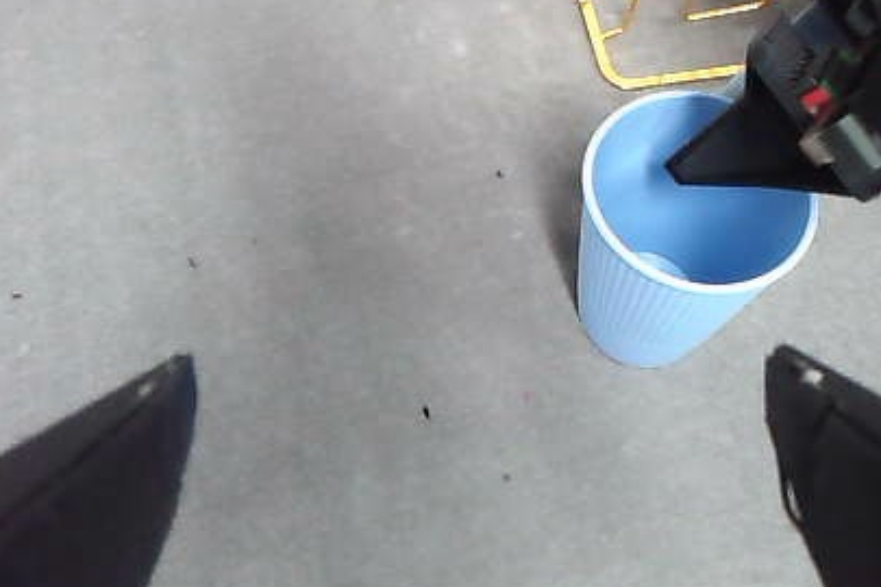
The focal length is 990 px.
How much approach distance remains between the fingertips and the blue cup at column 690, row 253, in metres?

Measured along the approach axis, the fingertips are short of the blue cup at column 690, row 253 by 0.276 metres.

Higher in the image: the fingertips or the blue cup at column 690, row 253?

The blue cup at column 690, row 253 is higher in the image.

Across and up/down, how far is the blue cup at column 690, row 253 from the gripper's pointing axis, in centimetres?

To line the gripper up with the blue cup at column 690, row 253 in its own frame, it should move 9.1 centimetres right and 10.7 centimetres down.

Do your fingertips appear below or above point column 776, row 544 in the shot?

In the shot, the fingertips are above point column 776, row 544.

